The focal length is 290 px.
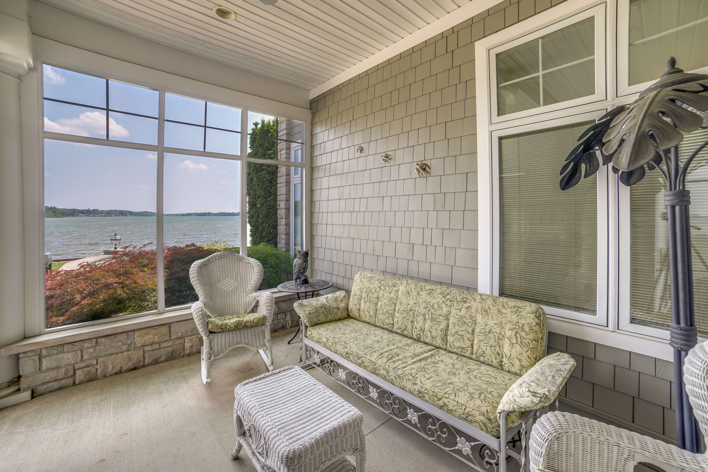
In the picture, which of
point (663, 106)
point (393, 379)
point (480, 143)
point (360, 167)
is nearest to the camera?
point (663, 106)

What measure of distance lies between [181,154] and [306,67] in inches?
75.6

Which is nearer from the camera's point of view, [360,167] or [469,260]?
[469,260]

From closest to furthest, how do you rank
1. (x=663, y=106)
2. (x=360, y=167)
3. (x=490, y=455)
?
(x=663, y=106), (x=490, y=455), (x=360, y=167)

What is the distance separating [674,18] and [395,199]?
2.28 m

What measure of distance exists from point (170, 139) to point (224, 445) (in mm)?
3156

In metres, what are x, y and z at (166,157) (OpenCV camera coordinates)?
(-2.16, -0.90, 3.38)

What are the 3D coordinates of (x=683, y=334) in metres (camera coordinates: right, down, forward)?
(1.60, 0.48, 1.42)

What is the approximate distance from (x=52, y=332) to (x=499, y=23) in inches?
189

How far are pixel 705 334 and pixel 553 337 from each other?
0.76 m

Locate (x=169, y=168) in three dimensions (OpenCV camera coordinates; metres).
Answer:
(-2.14, -0.78, 3.41)

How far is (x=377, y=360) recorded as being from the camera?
2.17 meters

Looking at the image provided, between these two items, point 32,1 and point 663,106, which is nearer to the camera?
point 663,106

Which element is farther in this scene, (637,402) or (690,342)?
(637,402)

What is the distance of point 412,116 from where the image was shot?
10.1 ft

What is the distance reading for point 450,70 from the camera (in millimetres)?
2732

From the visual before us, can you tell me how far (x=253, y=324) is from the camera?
2928 mm

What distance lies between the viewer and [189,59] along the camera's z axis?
3465 millimetres

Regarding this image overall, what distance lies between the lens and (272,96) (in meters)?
4.14

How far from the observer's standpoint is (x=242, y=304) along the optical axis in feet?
11.0

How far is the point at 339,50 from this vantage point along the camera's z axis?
3402 millimetres

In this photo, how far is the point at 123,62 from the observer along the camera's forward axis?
303 centimetres

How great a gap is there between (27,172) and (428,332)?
3781mm
